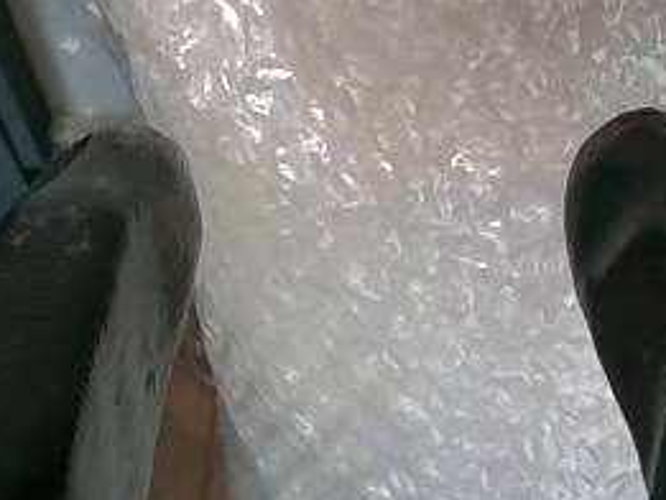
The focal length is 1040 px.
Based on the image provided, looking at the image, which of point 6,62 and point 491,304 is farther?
point 6,62

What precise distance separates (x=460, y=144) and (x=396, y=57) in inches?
0.71

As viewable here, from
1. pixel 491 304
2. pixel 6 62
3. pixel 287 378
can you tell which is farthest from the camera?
pixel 6 62

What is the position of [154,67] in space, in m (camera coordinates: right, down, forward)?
(-0.030, -0.031, 0.169)

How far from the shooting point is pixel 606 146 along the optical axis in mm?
108

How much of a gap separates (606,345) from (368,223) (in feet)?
0.26

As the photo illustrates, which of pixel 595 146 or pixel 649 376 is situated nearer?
pixel 649 376

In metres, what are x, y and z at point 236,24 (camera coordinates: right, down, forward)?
(-0.015, -0.035, 0.156)

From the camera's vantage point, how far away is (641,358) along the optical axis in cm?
8.8

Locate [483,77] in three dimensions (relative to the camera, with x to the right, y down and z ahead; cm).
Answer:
(2.2, -2.6, 15.1)

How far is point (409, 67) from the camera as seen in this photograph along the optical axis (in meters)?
0.15

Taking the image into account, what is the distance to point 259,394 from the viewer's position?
0.756 feet

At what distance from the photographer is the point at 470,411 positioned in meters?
0.20

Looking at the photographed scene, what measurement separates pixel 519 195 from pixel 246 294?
2.53 inches

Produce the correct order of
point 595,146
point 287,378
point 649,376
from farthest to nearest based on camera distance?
1. point 287,378
2. point 595,146
3. point 649,376

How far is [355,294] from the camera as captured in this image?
190 mm

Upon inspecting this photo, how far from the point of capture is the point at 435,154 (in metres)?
0.16

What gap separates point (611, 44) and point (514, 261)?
0.04 m

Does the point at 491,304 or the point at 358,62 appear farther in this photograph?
the point at 491,304

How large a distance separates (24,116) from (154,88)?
78.8 cm

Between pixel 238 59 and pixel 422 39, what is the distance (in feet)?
0.10

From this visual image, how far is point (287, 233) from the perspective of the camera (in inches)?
7.33

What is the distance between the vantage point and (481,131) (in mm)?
158
